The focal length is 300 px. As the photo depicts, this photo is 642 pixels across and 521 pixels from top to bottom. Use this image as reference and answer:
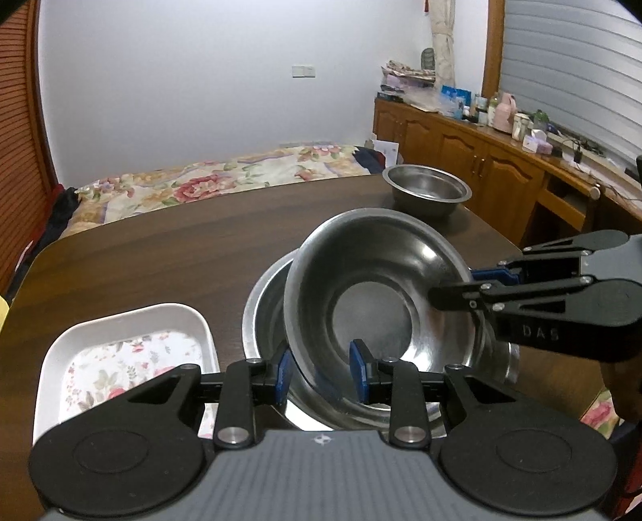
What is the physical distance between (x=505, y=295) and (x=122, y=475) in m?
0.168

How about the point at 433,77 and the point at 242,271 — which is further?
the point at 433,77

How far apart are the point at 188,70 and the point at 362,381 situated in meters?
2.106

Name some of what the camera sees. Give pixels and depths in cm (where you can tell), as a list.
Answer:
- floral tray (120,353): 18.0 cm
- bench (168,248): 31.7 cm
- wider steel basin (265,313)

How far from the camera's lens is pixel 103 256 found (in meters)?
0.303

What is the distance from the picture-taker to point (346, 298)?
0.185 metres

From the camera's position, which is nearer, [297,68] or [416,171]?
[416,171]

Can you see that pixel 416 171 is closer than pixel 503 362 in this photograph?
No

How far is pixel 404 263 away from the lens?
198mm

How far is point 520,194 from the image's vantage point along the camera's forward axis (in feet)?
3.600

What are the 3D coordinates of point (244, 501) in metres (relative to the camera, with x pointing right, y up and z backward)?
(-0.014, -0.042, -0.039)

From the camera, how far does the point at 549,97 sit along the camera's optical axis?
3.666 ft

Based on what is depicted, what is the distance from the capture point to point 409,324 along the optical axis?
0.184 meters

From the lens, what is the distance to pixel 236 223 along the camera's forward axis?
36.1 centimetres

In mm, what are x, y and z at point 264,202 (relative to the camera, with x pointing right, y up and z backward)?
(-77, 81, -406)

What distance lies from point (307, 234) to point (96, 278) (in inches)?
10.01

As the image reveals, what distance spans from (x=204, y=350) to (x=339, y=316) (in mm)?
94

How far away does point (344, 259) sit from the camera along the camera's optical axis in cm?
18.2
